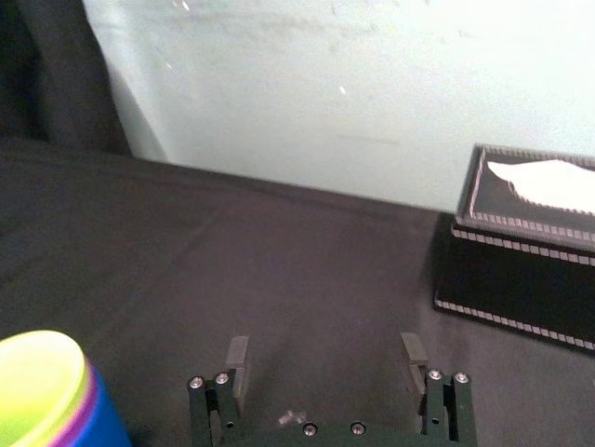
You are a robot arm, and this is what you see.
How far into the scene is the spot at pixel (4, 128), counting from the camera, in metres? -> 0.696 m.
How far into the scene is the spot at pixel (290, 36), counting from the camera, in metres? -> 0.640 m.
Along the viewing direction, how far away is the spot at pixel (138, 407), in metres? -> 0.259 m.
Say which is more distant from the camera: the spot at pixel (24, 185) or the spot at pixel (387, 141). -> The spot at pixel (387, 141).
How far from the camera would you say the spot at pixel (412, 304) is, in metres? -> 0.315 m.
